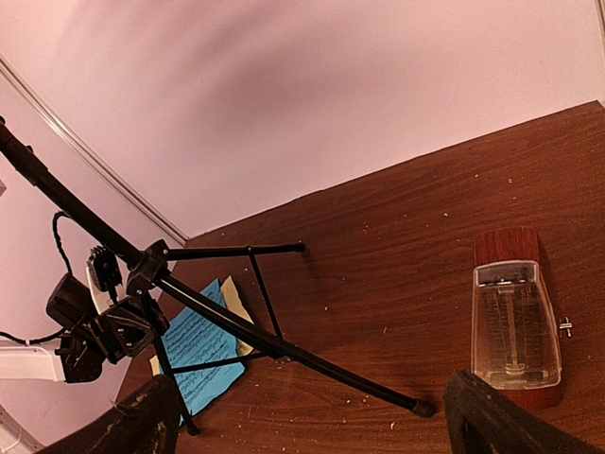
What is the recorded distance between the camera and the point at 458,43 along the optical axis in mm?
396

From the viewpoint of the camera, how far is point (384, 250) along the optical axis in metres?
0.47

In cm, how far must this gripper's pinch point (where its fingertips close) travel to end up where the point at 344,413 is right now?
30.1

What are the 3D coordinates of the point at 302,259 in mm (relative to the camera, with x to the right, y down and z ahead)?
(-9, 63, 574)

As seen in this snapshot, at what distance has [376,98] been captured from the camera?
0.51 m

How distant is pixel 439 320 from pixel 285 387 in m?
0.23

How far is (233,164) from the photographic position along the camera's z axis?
70.7 centimetres

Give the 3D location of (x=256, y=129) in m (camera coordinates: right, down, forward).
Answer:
(-0.101, -0.191, 0.619)

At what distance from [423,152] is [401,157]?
43mm

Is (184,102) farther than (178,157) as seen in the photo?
No

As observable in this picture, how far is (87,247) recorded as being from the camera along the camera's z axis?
75.1 cm

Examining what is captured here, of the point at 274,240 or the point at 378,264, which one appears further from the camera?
the point at 274,240

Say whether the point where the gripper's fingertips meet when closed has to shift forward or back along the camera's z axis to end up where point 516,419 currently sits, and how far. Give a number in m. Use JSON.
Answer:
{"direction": "back", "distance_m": 0.035}

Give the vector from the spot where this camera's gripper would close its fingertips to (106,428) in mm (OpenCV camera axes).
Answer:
(-50, -6, -36)

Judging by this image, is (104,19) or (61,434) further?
(61,434)

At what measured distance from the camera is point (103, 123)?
696 millimetres

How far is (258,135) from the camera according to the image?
0.63 metres

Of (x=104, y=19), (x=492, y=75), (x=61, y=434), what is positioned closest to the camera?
(x=492, y=75)

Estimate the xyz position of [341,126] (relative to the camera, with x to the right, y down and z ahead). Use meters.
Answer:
(0.064, -0.180, 0.568)

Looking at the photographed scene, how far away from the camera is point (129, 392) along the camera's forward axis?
2.050 ft

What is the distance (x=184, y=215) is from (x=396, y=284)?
69.5 centimetres

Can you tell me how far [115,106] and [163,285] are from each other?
595 mm

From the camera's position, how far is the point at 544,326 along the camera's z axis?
14.9 cm

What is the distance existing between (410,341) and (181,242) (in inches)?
33.34

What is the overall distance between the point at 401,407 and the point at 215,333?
408 mm

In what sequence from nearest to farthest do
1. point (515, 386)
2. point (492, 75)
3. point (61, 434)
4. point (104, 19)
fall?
point (515, 386) < point (492, 75) < point (104, 19) < point (61, 434)

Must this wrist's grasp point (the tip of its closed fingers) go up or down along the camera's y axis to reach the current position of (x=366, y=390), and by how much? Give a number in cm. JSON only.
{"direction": "down", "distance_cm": 10.3}
